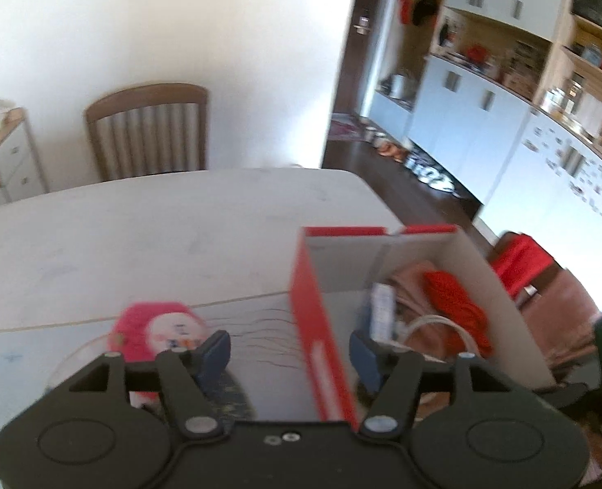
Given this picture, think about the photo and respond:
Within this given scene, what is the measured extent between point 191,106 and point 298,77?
424mm

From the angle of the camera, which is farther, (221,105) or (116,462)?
(221,105)

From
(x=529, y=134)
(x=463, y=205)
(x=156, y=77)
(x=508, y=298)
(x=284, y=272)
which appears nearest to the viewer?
(x=508, y=298)

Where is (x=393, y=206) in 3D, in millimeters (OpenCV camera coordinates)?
(590, -251, 1890)

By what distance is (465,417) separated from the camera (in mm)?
55

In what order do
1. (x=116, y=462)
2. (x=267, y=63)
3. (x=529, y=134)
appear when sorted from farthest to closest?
(x=529, y=134)
(x=267, y=63)
(x=116, y=462)

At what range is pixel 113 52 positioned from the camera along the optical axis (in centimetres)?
73.7

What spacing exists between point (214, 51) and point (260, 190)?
74.7 cm

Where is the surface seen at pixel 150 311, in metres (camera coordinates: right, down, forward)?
(-0.128, 0.055, 0.232)

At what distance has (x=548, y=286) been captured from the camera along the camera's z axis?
17.97 inches

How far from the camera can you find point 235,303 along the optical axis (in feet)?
1.11

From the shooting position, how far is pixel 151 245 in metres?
0.38

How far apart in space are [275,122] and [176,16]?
592 mm

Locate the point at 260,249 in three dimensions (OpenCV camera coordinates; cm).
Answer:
(-5.4, 0.7, 40.3)

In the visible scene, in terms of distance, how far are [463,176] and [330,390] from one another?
6.937 ft

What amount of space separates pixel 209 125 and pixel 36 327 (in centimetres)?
100.6

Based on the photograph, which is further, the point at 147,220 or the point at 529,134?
the point at 529,134

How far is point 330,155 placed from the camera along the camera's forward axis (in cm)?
227.3

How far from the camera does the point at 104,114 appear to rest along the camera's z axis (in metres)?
0.79

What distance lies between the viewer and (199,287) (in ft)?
1.13

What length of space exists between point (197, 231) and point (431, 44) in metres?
2.42

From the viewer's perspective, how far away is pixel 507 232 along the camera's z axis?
537mm

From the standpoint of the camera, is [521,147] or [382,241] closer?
[382,241]
